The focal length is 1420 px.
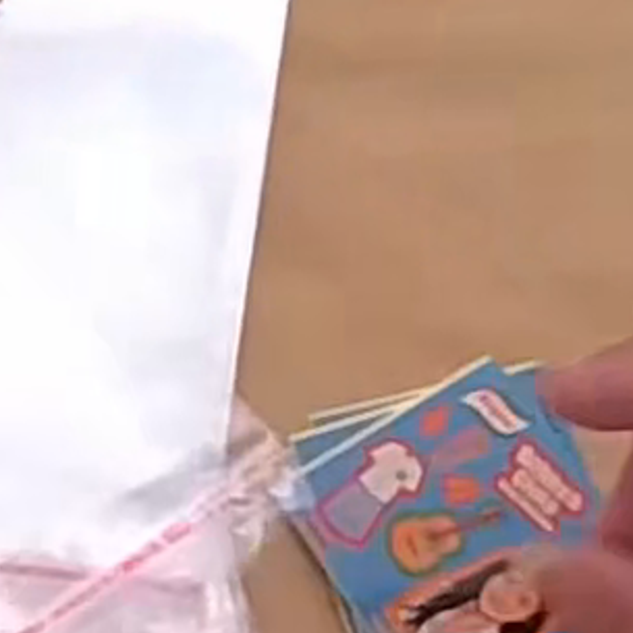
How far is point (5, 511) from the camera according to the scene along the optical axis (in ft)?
1.01

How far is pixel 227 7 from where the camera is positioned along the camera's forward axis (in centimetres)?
35.7

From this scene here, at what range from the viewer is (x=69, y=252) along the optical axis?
330 mm

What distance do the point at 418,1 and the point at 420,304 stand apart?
0.09m

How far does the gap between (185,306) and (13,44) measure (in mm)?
81

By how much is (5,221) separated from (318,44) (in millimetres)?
105

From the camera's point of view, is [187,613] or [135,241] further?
[135,241]

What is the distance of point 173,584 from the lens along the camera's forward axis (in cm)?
30.3

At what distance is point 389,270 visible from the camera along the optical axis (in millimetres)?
363

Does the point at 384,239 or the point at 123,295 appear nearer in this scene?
the point at 123,295

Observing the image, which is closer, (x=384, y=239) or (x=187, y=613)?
(x=187, y=613)

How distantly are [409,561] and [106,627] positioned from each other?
7.1cm

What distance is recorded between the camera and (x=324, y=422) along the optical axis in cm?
33.9

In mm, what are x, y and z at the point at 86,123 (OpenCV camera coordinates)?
(-56, -47, 341)

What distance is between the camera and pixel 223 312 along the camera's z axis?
329 millimetres

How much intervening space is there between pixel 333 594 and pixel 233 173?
10.0cm

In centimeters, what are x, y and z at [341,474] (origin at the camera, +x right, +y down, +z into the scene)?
(0.5, 3.6, 33.4)

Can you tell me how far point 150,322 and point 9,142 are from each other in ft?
0.19

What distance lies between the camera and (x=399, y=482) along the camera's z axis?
33.4 centimetres

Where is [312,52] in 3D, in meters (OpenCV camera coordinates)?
(-0.001, -0.072, 0.382)

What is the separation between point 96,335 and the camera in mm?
325
